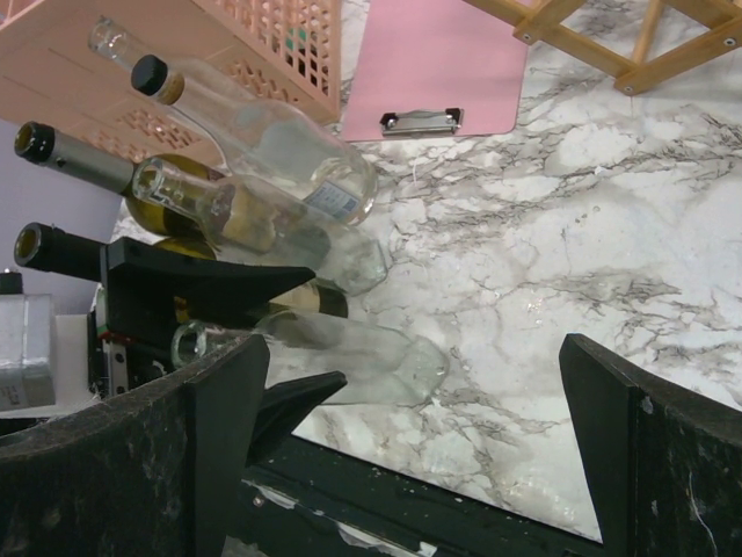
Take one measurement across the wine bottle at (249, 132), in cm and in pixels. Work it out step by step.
Real size: about 25.0 cm
Edge pixels: (131, 79), (375, 189)
Apparent size = sqrt((375 - 131)^2 + (189 - 79)^2) = 268 px
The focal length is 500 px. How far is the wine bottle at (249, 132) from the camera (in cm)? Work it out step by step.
Distance = focal length * real size / apparent size = 500 * 25.0 / 268 = 46.6 cm
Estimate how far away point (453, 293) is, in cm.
49.5
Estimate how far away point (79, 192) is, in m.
0.77
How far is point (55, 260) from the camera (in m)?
0.31
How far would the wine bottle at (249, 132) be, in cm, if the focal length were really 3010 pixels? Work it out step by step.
Distance = focal length * real size / apparent size = 3010 * 25.0 / 268 = 280.8 cm
